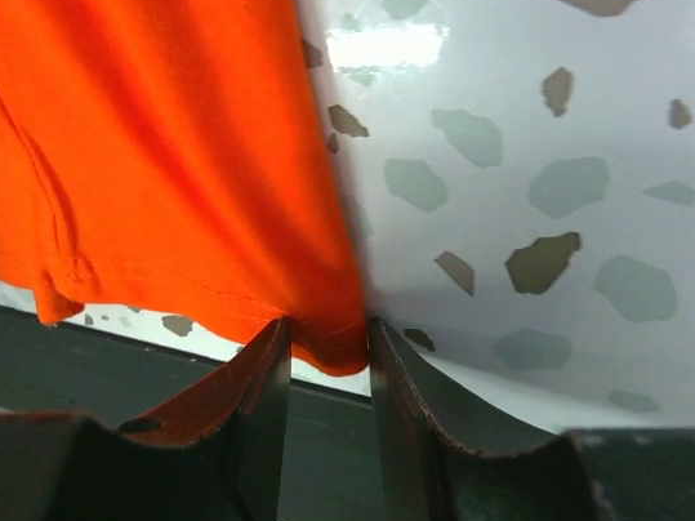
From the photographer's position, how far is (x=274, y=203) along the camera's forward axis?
0.419 ft

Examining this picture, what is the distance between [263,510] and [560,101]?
9.3 cm

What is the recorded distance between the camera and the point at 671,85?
8.5cm

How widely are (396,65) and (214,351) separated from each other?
137mm

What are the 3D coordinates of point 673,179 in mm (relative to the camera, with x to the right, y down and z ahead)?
(59, -15, 93)

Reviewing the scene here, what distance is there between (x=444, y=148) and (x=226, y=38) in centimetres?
5.2

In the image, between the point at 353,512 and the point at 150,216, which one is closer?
the point at 150,216

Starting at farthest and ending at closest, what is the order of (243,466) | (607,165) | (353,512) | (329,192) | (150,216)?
1. (353,512)
2. (150,216)
3. (329,192)
4. (607,165)
5. (243,466)

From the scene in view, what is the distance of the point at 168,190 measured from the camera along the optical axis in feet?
0.46

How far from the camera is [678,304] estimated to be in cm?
10.7

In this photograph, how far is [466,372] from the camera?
5.74 inches

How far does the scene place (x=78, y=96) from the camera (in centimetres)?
13.6

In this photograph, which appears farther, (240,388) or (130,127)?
(130,127)

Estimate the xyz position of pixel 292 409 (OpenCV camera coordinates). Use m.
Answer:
(-0.021, 0.057, 0.194)

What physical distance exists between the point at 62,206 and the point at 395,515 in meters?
0.14

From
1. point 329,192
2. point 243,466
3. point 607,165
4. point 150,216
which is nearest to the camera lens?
point 243,466

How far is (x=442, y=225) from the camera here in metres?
0.12

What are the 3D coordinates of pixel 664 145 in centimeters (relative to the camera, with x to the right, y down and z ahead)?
(5.6, -2.0, 9.1)

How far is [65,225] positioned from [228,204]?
0.08 metres

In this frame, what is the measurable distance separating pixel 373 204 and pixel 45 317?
0.15 m

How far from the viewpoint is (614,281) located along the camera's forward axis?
0.11m

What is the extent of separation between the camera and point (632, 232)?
10.2 cm

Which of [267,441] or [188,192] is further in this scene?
[188,192]
